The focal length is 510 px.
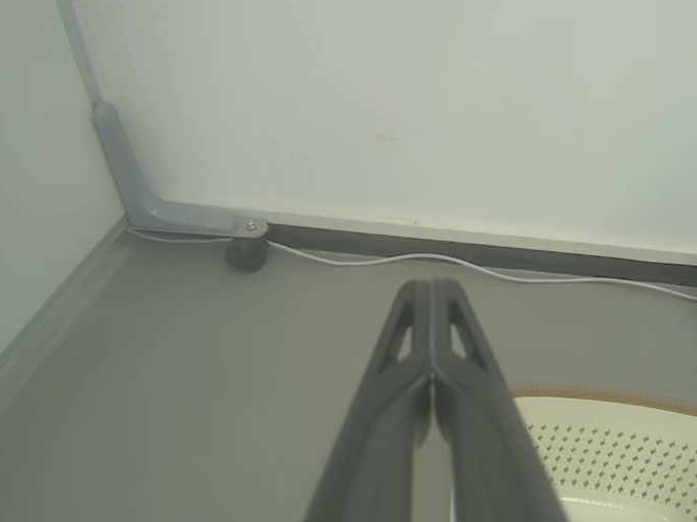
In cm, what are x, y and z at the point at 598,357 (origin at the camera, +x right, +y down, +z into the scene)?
(34.9, 13.6, 65.6)

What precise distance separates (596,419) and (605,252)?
1.253ft

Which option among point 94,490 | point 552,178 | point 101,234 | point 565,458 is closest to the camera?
point 565,458

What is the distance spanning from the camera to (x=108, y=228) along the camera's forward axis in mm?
792

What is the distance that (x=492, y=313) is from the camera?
0.731 m

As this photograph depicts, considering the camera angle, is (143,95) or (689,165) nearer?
(689,165)

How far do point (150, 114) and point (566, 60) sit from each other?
578 millimetres

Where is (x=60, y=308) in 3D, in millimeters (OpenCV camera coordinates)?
(-370, 62, 730)

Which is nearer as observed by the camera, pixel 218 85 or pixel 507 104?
pixel 507 104

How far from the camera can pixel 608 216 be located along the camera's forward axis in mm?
715

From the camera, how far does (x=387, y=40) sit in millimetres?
624

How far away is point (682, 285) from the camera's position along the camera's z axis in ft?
2.471

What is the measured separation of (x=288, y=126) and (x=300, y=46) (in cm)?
11.7

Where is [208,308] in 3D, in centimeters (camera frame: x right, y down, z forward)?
(-19.5, 6.8, 77.8)

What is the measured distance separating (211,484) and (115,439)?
0.442 feet

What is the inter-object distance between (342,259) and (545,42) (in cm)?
44.7

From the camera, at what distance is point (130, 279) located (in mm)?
833

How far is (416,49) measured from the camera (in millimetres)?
622

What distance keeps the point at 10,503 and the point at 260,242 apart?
0.428 metres

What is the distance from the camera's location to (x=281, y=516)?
53.8cm

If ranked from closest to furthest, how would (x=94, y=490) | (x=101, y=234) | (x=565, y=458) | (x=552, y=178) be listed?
(x=565, y=458)
(x=94, y=490)
(x=552, y=178)
(x=101, y=234)

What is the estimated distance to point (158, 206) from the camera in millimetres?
820

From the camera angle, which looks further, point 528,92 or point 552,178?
point 552,178
